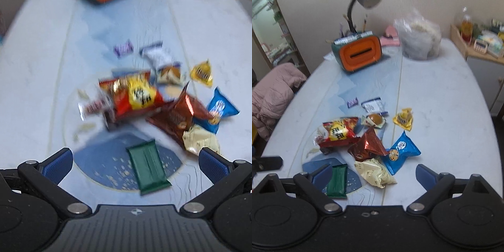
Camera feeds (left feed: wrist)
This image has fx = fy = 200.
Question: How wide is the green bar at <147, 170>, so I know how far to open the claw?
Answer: 5.0 cm.

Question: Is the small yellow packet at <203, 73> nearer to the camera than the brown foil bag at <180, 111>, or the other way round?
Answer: The brown foil bag.

